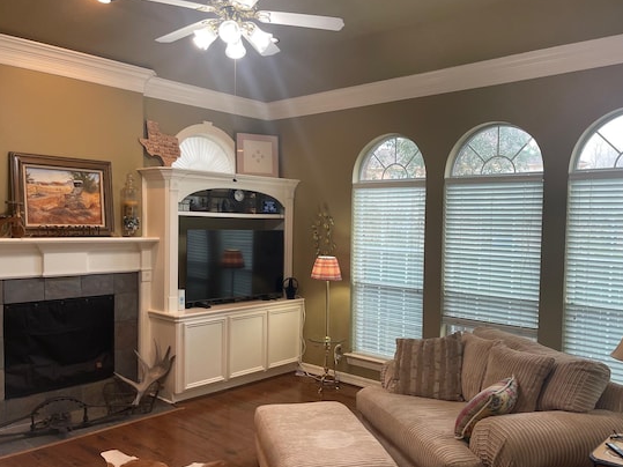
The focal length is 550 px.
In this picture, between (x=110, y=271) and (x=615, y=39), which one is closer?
(x=615, y=39)

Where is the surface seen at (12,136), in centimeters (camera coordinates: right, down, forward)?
(-234, -75, 440)

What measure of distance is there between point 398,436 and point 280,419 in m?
0.74

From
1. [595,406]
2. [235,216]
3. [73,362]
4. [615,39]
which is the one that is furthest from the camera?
[235,216]

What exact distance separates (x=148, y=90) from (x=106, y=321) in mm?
2194

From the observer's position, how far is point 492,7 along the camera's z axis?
13.2 ft

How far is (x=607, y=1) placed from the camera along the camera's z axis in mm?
3667

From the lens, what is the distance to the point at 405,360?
399 cm

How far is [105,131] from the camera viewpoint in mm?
4954

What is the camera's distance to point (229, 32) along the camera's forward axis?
2.93 metres

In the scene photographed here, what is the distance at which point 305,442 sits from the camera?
308 centimetres

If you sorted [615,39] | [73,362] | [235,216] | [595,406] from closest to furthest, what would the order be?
[595,406] < [615,39] < [73,362] < [235,216]

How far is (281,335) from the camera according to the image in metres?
5.93

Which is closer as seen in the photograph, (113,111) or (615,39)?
(615,39)

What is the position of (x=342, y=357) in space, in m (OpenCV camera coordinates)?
(0.33, 1.30, 5.78)

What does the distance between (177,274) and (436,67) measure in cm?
300

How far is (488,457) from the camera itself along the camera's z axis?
2.82 m

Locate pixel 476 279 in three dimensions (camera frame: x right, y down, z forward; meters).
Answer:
(1.45, 0.40, 4.82)

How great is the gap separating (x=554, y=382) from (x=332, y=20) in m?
2.43

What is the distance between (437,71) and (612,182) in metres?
1.76

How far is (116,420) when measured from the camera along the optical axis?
15.1 feet

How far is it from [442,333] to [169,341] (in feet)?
8.21

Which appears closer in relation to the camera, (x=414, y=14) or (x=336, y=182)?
(x=414, y=14)
